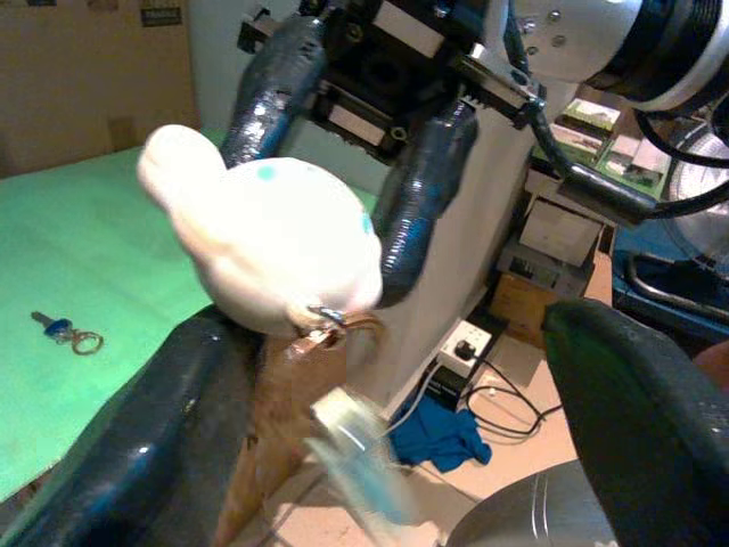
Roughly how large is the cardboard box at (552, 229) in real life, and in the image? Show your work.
True size ≈ 17.0 cm
Opposite edges: (528, 220), (593, 246)
Size in the image = √((593 - 528)² + (246 - 220)²) = 70 px
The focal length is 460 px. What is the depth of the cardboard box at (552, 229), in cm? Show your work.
Depth = focal length · true size / size in the image = 460 · 17.0 / 70 = 111.7 cm
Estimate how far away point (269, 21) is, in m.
0.139
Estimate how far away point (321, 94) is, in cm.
14.6
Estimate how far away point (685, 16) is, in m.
0.193
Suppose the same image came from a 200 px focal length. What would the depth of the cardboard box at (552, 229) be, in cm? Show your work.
Depth = focal length · true size / size in the image = 200 · 17.0 / 70 = 48.6 cm
